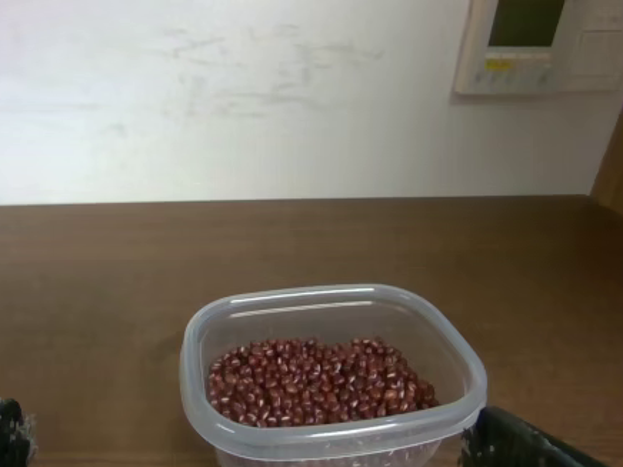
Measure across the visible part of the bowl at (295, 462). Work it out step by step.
Actual span ≈ 15.9 cm
Edges: (182, 406), (483, 369)
Apparent span = √((483 − 182)² + (406 − 369)²) = 303 px
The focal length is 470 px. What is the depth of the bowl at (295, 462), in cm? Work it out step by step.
Distance = focal length × actual span / apparent span = 470 × 15.9 / 303 = 24.7 cm
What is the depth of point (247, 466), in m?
0.23
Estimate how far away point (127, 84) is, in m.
0.55
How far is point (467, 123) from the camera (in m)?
0.61
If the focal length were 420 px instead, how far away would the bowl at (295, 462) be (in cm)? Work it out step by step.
Distance = focal length × actual span / apparent span = 420 × 15.9 / 303 = 22.0 cm
